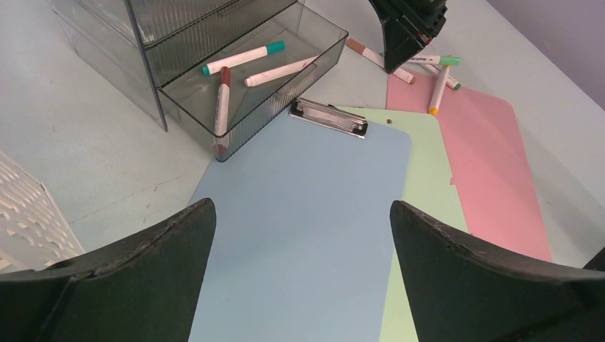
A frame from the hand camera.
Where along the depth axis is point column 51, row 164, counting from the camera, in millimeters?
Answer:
Approx. 301 mm.
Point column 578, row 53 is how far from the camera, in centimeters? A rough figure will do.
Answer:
Approx. 59 cm.
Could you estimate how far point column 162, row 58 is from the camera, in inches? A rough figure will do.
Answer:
Approx. 11 in.
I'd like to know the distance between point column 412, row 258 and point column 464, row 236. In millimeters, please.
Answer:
Approx. 28 mm.
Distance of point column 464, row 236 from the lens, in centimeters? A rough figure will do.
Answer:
Approx. 10 cm.
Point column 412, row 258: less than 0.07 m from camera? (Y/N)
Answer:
N.
